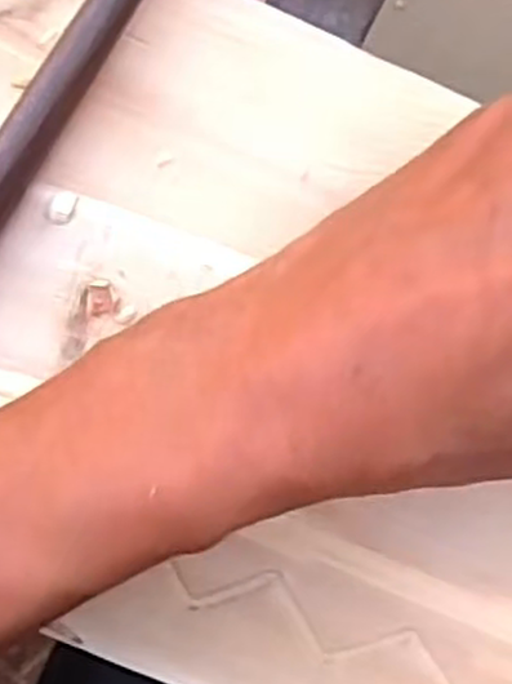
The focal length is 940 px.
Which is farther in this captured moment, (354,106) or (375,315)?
(354,106)

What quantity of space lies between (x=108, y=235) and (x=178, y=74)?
0.053 m

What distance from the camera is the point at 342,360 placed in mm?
203

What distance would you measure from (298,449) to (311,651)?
4.20 inches

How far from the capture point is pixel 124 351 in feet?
0.750

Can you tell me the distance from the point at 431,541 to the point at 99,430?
0.379 feet

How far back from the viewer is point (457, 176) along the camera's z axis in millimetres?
200

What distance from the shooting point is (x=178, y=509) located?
21.0cm

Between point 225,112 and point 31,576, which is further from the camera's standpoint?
point 225,112

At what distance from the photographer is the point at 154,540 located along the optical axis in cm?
21.2

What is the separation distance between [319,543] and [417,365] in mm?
105

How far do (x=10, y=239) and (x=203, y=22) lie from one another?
88mm

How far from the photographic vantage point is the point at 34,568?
216 millimetres

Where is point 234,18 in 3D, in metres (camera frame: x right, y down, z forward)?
(-0.007, -0.097, 0.279)

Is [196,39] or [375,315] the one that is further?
[196,39]

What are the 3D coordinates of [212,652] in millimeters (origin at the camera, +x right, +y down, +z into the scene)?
(-14, 96, 292)

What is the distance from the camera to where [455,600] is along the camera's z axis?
282 mm

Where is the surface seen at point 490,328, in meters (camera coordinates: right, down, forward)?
(0.046, -0.003, 0.187)

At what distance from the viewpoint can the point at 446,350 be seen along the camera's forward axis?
0.192m

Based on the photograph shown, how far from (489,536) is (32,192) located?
0.565 ft

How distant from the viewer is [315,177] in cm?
28.0
